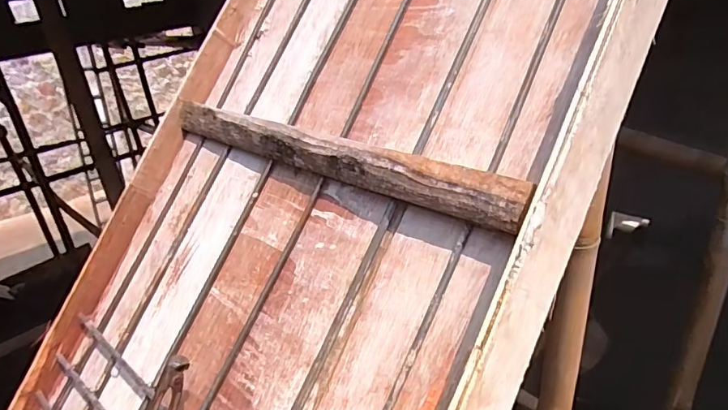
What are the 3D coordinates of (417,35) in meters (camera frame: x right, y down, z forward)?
(0.090, -0.279, 0.790)

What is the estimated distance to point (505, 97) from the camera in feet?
2.068

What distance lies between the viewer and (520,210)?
50.8 cm

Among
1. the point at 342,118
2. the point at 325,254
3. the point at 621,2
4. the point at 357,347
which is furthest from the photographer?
the point at 342,118

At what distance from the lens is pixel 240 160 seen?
0.937m

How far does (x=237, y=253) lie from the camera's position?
2.718ft

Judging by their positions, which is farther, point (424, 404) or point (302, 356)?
point (302, 356)

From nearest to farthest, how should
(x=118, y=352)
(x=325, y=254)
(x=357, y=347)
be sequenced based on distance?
(x=357, y=347) < (x=325, y=254) < (x=118, y=352)

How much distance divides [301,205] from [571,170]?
42.5cm

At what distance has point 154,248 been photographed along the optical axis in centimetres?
98.2

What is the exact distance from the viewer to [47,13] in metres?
2.054

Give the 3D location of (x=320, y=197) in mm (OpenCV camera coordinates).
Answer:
(-67, -12, 756)

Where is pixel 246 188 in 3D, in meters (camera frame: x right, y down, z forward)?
(-0.213, -0.030, 0.889)

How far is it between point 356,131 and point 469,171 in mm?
260

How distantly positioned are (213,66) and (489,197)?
2.634ft

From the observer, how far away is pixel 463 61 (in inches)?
27.26

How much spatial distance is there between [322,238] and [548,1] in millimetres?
463

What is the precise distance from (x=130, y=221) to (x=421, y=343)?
759mm

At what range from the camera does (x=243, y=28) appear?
111.0cm

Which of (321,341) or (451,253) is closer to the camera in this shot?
(451,253)

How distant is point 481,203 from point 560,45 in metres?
0.245

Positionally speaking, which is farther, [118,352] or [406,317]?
[118,352]

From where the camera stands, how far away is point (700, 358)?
1.447 m
